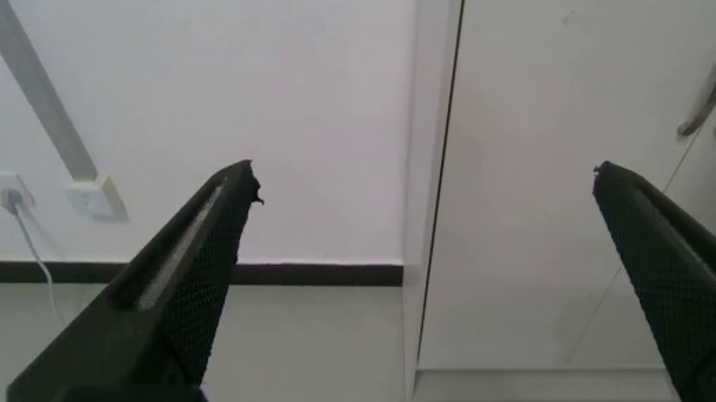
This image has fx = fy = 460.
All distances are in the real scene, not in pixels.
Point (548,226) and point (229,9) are 472 millimetres apart.
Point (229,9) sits 578 millimetres from the camera.
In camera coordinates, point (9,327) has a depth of 889 millimetres.
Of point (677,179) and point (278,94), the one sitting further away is point (278,94).
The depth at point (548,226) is 469 millimetres.
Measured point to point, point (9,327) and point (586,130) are 1044 millimetres apart.
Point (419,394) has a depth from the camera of 795 millimetres.
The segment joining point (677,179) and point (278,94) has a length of 511 millimetres.
